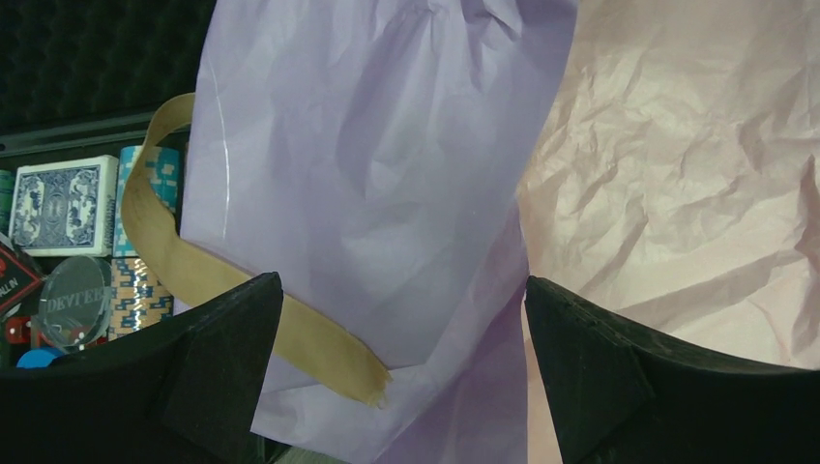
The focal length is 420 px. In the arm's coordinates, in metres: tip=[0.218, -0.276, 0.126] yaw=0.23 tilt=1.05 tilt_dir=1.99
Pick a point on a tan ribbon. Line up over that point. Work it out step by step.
Tan ribbon: at (314, 343)
Spot straight below the gripper: (433, 286)
Error right in the picture ≈ -0.058 m
Error up in the picture ≈ -0.027 m
Picture right, in the arm's axes = (cos(yaw), sin(yaw)) = (cos(0.23), sin(0.23)) = (0.974, 0.228)
Picture up, in the arm's axes = (-sin(yaw), cos(yaw)) = (-0.228, 0.974)
Move = error right · picture right + error up · picture up = -0.058 · (0.974, 0.228) + (-0.027) · (-0.228, 0.974) = (-0.050, -0.040) m
Target = tip + move = (0.218, -0.276) + (-0.050, -0.040) = (0.168, -0.316) m
Length of the move = √((-0.050)² + (-0.040)²) = 0.064 m
Already lined up (within 0.02 m)? 0.064 ≥ 0.02, so no
